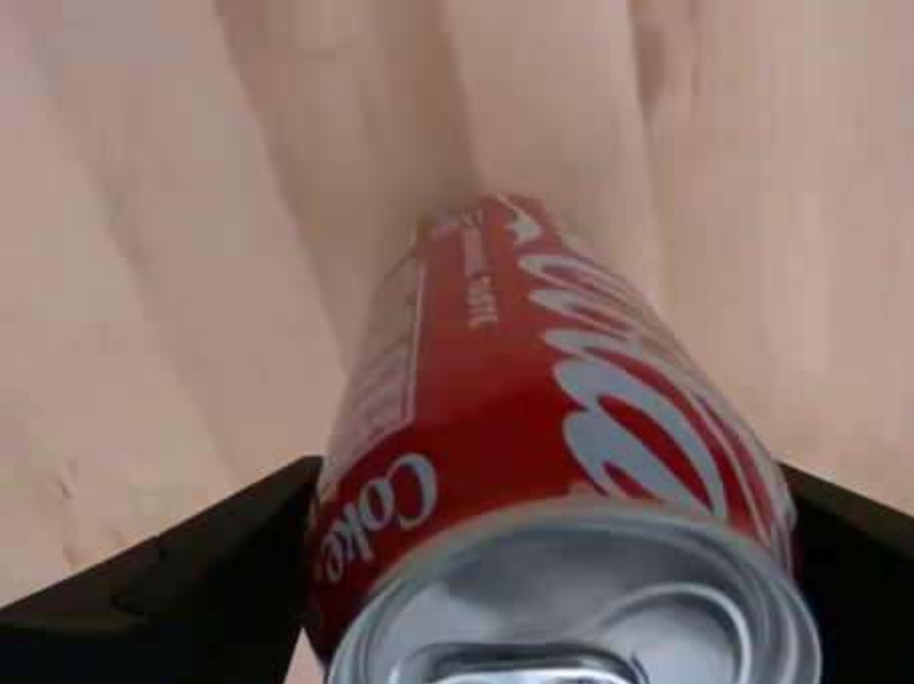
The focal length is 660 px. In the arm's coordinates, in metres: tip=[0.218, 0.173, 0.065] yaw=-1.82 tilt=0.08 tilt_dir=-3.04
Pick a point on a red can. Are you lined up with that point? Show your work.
Red can: pixel (554, 544)
Where the gripper would land: (541, 477)
Gap right in the image ≈ -0.004 m
Gap up in the image ≈ 0.019 m, ignoring height (the point only appears below the landing spot because of the viewpoint)
Image right, in the arm's axes = (cos(yaw), sin(yaw)) = (cos(-1.82), sin(-1.82)) = (-0.247, -0.969)
Image up, in the arm's axes = (-sin(yaw), cos(yaw)) = (0.969, -0.247)
Move = gap right × image right + gap up × image up = -0.004 × (-0.247, -0.969) + 0.019 × (0.969, -0.247) = (0.019, -0.001) m
Target = tip + move = (0.218, 0.173) + (0.019, -0.001) = (0.237, 0.172) m
Distance to move = √(0.019² + (-0.001)²) = 0.019 m
Lined up (within 0.02 m)? 0.019 < 0.02, so yes
